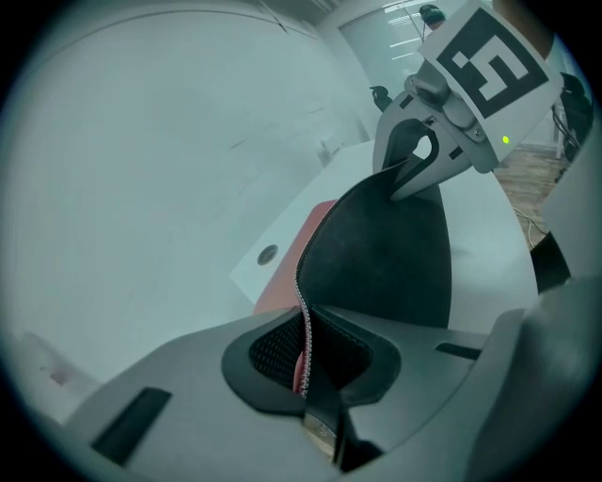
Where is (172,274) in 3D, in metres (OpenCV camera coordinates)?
(-0.431, 0.118, 0.369)

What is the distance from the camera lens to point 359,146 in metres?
0.682

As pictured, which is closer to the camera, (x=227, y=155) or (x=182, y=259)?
(x=182, y=259)

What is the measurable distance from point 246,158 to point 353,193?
581mm

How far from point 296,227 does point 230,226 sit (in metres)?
0.298

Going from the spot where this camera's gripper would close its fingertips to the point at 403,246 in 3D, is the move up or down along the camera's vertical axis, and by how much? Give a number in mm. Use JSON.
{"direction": "up", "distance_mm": 45}

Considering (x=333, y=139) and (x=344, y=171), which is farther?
(x=333, y=139)

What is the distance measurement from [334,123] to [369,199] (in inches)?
51.88

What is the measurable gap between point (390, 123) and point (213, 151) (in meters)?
0.594

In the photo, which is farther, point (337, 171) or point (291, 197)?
point (291, 197)

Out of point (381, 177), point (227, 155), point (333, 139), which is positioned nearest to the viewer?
point (381, 177)

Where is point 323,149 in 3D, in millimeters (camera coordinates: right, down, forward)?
(148, -638, 904)

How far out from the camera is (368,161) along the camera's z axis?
1.549 feet

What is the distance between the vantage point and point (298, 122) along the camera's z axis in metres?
0.743

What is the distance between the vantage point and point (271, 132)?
0.619 meters

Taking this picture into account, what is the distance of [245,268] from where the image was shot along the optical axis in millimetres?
366

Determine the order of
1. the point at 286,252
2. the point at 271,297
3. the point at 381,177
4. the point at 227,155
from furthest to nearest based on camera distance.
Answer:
the point at 227,155 > the point at 286,252 > the point at 271,297 > the point at 381,177

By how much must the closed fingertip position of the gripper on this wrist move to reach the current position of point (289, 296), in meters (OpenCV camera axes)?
(-0.029, 0.041, 0.115)

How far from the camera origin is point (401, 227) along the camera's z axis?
0.151m

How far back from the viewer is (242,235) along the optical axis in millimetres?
549

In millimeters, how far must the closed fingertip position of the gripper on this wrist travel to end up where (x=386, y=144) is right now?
168

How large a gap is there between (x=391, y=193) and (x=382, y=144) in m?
0.055

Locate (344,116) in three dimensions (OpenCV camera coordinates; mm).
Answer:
(439, -1271, 1165)

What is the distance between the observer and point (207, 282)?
451 millimetres

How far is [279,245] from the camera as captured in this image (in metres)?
0.355

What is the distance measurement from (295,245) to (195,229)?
1.234 feet

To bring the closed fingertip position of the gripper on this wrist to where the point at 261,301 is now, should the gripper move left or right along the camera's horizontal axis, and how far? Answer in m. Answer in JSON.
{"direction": "left", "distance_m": 0.083}
